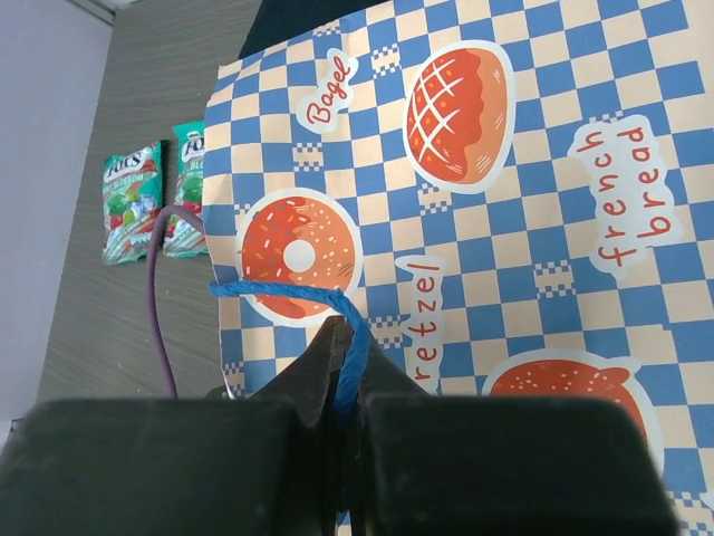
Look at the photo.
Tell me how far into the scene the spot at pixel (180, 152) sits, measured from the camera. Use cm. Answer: Roughly 55.0 centimetres.
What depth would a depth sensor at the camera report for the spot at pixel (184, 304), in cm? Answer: Roughly 53.5 centimetres.
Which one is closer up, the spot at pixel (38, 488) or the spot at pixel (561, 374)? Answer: The spot at pixel (38, 488).
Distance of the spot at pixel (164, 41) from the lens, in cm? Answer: Roughly 62.7 centimetres.
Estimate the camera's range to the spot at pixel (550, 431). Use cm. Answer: Roughly 3.3 centimetres.
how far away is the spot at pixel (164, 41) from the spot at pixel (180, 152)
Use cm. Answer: Roughly 20.4 centimetres.
